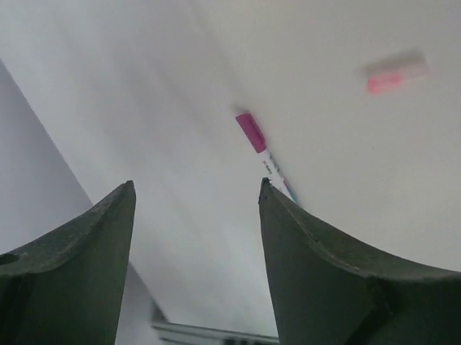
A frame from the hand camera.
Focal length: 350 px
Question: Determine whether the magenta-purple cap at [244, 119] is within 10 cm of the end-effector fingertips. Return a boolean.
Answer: false

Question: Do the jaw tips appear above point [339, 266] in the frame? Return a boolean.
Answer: true

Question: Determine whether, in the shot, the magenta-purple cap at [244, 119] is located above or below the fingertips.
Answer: above

